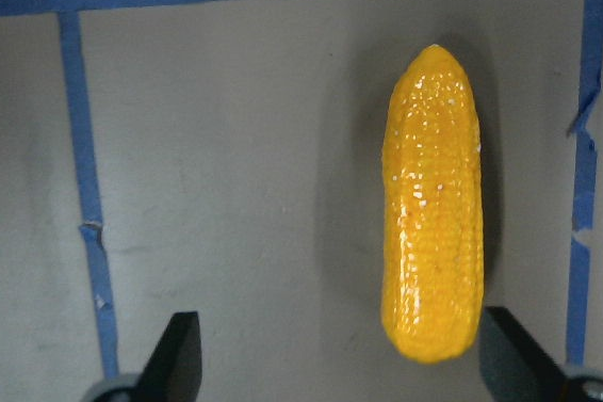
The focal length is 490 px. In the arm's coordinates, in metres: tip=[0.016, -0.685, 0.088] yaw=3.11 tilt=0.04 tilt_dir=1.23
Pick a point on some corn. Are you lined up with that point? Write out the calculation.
Corn: at (432, 298)
Where the gripper would land: (328, 245)
Offset right in the picture: about 0.040 m
Offset up in the picture: about -0.009 m
Picture right, in the arm's axes = (cos(yaw), sin(yaw)) = (cos(3.11), sin(3.11)) = (-1.000, 0.032)
Picture up, in the arm's axes = (-sin(yaw), cos(yaw)) = (-0.032, -1.000)
Move = offset right * picture right + offset up * picture up = 0.040 * (-1.000, 0.032) + (-0.009) * (-0.032, -1.000) = (-0.040, 0.010) m
Target = tip + move = (0.016, -0.685) + (-0.040, 0.010) = (-0.024, -0.675) m
Distance to move = sqrt((-0.040)^2 + 0.010^2) = 0.041 m
Lined up (within 0.02 m)? 0.041 >= 0.02, so no
